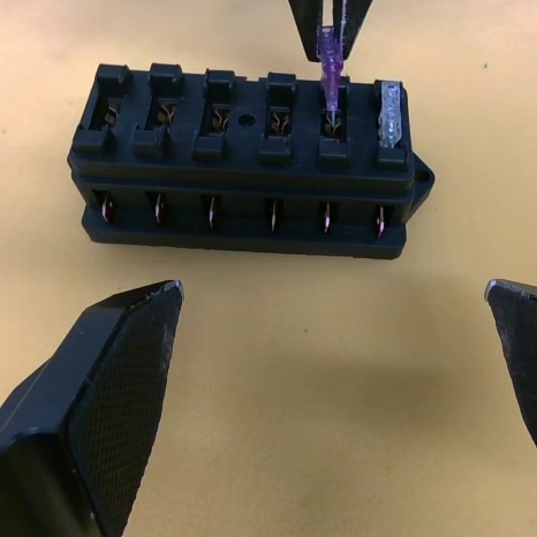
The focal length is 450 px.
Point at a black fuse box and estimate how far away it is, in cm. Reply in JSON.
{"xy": [246, 169], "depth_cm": 11.3}
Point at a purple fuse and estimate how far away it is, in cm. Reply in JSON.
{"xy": [330, 70], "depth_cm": 10.9}
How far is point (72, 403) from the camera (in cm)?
5.8
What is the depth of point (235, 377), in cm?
11.4
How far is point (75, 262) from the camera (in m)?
0.130
